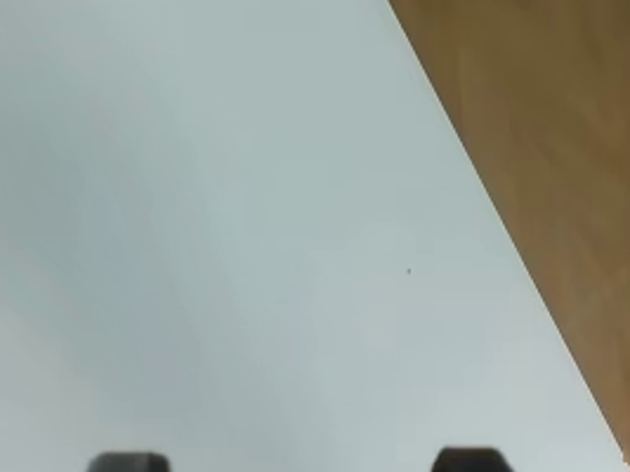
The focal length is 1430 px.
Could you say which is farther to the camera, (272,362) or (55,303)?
(272,362)

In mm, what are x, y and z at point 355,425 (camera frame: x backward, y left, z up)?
(-525, -15, -69)

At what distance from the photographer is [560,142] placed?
9.487 feet

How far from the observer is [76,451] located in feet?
1.357

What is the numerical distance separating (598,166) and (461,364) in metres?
2.465

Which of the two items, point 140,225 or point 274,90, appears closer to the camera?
point 140,225

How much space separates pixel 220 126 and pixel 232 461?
13.2 cm

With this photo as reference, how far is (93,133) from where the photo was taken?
0.472 metres

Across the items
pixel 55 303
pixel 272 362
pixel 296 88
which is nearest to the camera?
pixel 55 303

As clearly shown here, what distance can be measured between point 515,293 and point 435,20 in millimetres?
2032

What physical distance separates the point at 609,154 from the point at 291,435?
8.744 ft

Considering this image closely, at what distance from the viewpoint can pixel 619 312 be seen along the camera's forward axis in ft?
9.161

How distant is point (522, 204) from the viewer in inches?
104.07

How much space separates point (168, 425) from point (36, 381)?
0.053 metres

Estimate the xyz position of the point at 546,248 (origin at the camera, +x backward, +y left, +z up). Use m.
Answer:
(-2.654, -0.425, -0.023)

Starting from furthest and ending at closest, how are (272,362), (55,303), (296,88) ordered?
1. (296,88)
2. (272,362)
3. (55,303)

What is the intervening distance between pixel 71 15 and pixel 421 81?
0.228 m

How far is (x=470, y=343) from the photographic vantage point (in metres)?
0.615

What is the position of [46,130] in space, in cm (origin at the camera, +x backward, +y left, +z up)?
(-45.3, 8.6, 3.4)

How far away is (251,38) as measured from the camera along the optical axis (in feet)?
1.868

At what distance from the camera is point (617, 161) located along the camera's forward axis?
3098 mm

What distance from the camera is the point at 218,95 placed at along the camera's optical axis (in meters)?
0.537

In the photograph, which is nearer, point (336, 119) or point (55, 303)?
point (55, 303)
